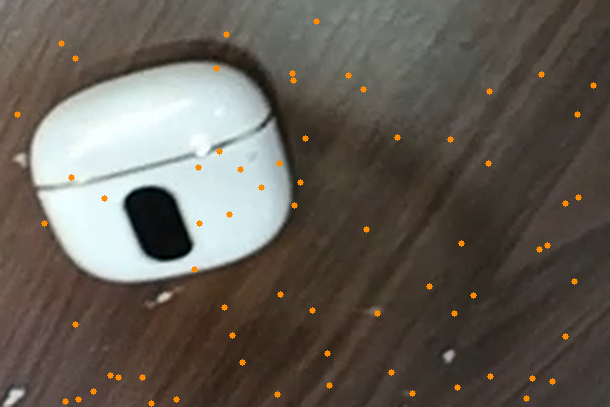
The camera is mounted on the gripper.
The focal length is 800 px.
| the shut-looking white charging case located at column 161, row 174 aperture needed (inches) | 2.1 |
